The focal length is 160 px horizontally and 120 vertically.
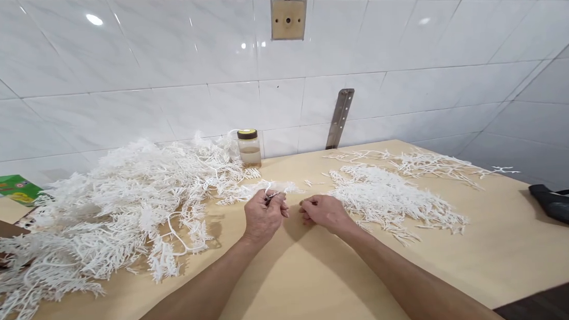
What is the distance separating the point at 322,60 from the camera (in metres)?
0.551

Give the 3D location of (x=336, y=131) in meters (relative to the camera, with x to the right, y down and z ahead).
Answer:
(0.203, -0.150, 0.725)

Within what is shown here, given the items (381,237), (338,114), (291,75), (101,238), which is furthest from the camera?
(338,114)

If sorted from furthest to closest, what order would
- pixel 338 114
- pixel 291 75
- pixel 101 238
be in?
1. pixel 338 114
2. pixel 291 75
3. pixel 101 238

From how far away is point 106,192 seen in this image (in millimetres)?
291

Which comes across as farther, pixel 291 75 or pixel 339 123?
pixel 339 123

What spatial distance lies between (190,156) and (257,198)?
314 millimetres

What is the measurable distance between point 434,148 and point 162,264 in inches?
53.70

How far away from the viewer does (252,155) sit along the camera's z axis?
568 mm

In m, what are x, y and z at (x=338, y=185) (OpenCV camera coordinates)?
(0.159, 0.102, 0.520)

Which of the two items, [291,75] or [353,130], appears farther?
[353,130]

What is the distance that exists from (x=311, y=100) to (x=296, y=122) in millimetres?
104

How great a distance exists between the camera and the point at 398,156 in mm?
688

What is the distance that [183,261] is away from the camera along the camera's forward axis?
278 mm

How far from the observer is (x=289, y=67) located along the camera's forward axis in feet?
1.696

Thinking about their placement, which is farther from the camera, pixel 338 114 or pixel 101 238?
pixel 338 114

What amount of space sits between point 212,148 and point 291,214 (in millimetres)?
362

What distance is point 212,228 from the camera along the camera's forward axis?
0.352 m

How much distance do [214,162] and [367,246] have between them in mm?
484

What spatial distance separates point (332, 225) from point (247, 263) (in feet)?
0.562

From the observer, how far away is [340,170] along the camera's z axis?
600 mm

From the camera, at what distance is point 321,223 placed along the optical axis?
32.8 cm

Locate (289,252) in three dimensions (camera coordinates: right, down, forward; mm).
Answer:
(11, 248, 318)
